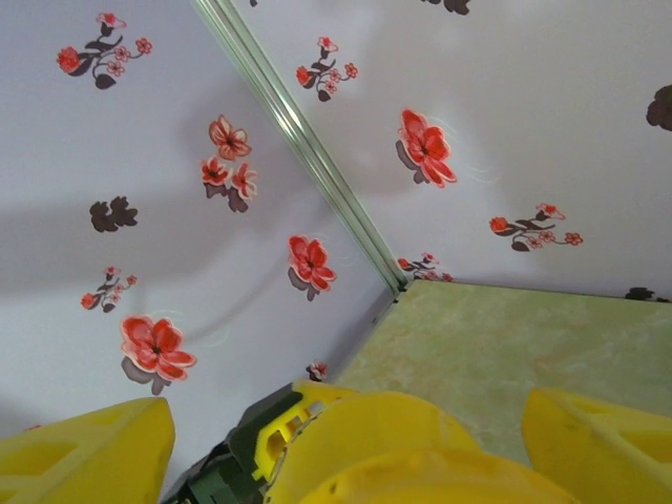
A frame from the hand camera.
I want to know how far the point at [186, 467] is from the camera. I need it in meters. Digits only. 0.593
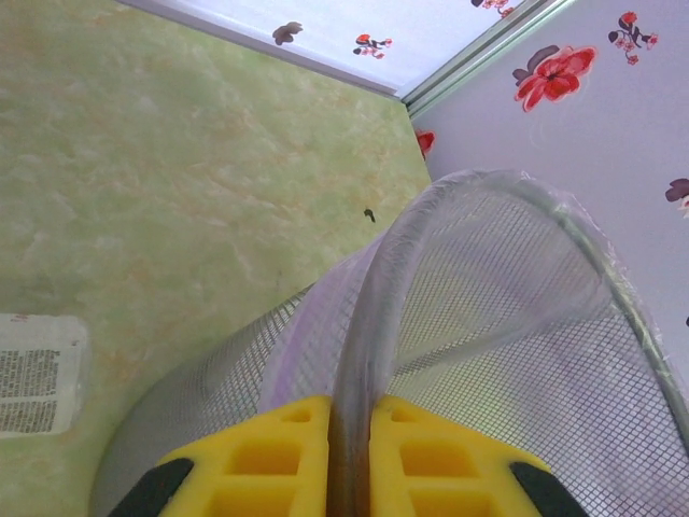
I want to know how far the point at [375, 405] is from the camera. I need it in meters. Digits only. 0.084
